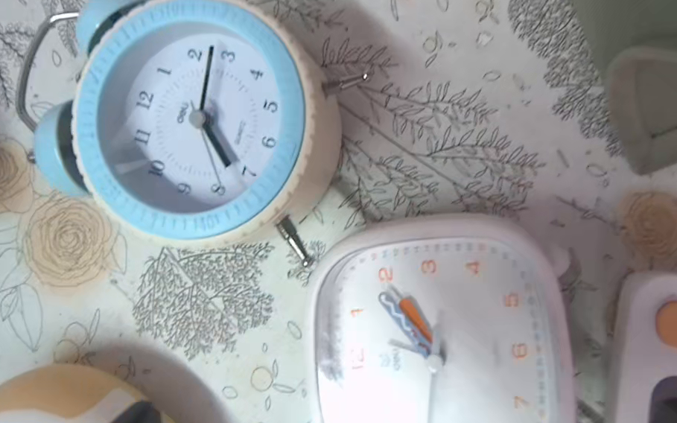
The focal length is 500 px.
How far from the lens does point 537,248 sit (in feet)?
0.571

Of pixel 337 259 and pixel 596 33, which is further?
pixel 596 33

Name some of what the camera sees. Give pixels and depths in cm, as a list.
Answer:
- white alarm clock [436, 329]: 18.0 cm

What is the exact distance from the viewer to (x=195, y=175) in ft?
0.603

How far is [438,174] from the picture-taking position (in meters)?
0.215

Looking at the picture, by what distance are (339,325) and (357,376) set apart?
17mm

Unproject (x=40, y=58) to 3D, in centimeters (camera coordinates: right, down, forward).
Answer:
(-12.9, -6.4, 23.5)

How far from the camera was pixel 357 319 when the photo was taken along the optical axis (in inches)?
7.31

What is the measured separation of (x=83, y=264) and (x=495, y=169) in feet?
0.591

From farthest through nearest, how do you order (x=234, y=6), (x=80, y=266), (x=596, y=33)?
(x=80, y=266) → (x=596, y=33) → (x=234, y=6)

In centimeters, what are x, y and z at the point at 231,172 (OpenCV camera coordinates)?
(-3.6, -1.4, 18.2)

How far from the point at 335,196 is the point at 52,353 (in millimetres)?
132

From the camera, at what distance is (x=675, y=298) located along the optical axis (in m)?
0.168

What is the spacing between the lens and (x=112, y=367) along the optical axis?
233mm

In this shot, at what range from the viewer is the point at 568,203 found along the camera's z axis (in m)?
0.208

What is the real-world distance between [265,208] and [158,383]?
10.3cm

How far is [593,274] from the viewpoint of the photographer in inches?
8.16

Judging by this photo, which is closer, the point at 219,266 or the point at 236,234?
the point at 236,234
